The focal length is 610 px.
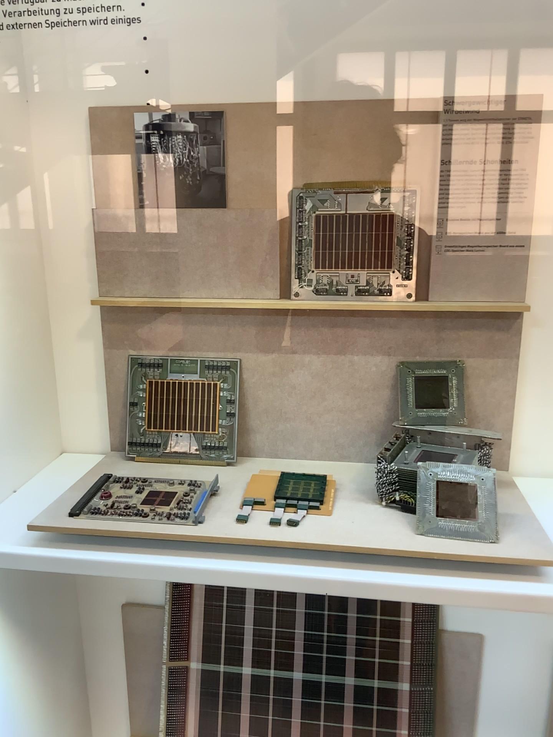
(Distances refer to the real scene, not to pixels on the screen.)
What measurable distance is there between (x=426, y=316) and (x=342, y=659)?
0.69 metres

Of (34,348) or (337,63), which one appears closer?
(337,63)

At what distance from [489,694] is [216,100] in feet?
3.98

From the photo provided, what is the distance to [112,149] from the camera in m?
1.04

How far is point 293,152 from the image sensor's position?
102 cm

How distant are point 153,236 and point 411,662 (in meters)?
0.91

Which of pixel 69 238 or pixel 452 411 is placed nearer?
pixel 452 411

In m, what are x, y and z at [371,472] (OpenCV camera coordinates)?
(0.16, 0.18, 1.01)

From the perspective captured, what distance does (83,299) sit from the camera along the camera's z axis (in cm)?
113

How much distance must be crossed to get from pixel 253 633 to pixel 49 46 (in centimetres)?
113

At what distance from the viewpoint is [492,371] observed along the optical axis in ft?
3.17

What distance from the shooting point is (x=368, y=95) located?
996 millimetres

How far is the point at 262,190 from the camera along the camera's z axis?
1.02 meters

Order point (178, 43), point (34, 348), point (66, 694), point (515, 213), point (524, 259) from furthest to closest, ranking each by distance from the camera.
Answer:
point (66, 694) → point (34, 348) → point (178, 43) → point (524, 259) → point (515, 213)

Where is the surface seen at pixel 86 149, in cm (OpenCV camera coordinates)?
(-34, -38, 110)

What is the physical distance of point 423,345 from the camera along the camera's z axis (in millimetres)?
939

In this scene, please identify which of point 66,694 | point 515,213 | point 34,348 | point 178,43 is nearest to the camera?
point 515,213

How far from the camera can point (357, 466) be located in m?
1.03

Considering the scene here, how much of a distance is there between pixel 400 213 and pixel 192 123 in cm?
37

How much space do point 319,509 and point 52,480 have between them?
487 mm

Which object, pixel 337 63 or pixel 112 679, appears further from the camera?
pixel 112 679

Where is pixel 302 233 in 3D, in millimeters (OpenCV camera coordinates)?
(41, -192, 928)

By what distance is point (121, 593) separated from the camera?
1.26 metres
